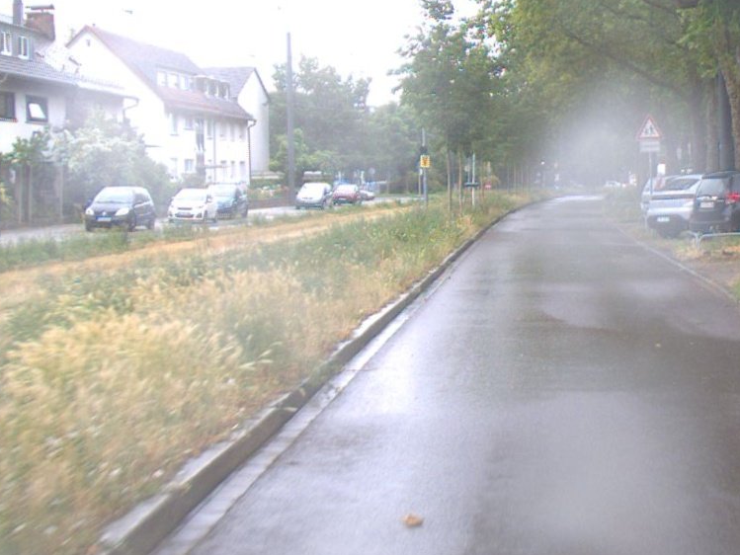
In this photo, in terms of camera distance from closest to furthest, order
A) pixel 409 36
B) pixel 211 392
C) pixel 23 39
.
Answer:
pixel 211 392
pixel 409 36
pixel 23 39

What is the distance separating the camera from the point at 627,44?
64.5m

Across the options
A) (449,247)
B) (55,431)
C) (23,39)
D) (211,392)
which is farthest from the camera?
(23,39)

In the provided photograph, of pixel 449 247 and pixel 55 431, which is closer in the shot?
pixel 55 431

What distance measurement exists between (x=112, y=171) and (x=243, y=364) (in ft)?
202

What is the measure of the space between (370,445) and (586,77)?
187ft

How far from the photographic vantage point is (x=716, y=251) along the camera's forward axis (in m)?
30.0

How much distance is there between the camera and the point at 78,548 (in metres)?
6.28

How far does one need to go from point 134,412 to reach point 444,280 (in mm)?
16875

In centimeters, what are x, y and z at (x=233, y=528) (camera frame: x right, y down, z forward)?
(-60, 107, 740)

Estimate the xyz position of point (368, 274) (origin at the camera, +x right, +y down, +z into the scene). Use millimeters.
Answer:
(-15, -46, 19904)

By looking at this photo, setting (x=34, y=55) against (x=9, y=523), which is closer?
(x=9, y=523)

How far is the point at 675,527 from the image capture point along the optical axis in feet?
23.7

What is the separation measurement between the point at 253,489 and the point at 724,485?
2397mm

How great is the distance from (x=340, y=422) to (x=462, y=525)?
309 cm

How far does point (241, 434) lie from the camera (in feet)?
29.9

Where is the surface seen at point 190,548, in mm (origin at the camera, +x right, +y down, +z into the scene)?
(-750, 1095, 7024)

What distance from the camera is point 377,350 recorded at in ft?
49.1

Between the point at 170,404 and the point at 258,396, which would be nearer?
the point at 170,404

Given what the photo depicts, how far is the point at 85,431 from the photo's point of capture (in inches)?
327

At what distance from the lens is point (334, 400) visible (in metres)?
11.7

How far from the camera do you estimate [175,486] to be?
24.6 ft

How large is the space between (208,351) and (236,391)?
1.21 m
